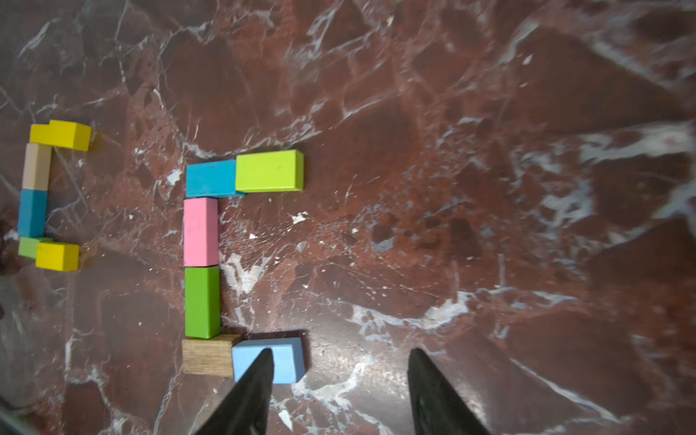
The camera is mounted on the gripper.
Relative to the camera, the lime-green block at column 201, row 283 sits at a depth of 0.227 m.
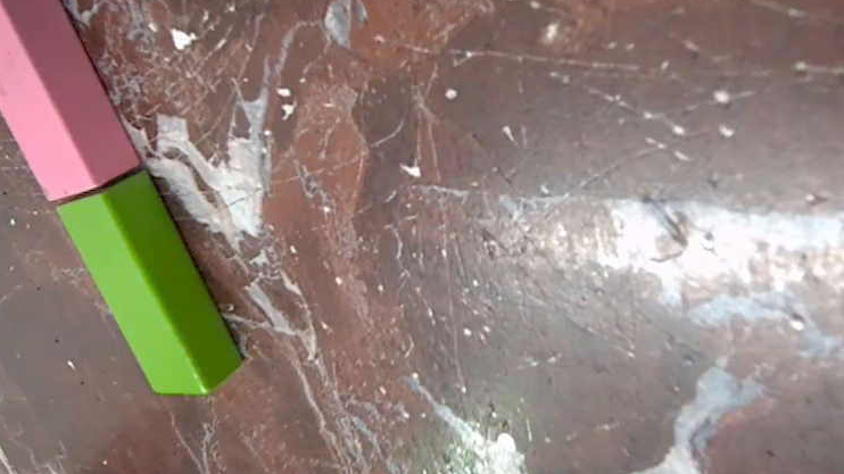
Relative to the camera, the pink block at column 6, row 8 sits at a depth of 0.191 m.
